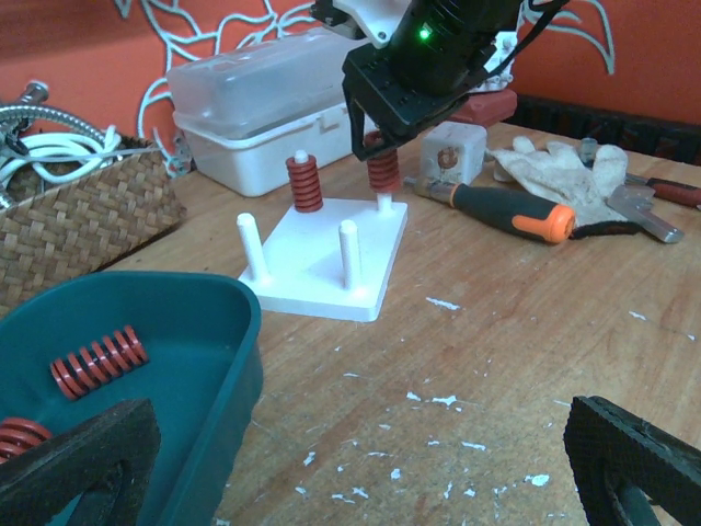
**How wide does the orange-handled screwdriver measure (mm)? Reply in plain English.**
It measures about 35 mm.

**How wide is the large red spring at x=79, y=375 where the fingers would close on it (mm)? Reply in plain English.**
Around 26 mm, I'd say.

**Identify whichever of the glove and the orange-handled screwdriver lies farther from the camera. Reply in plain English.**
The glove is farther.

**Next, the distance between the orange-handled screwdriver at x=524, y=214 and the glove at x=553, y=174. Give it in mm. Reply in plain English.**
Just about 110 mm.

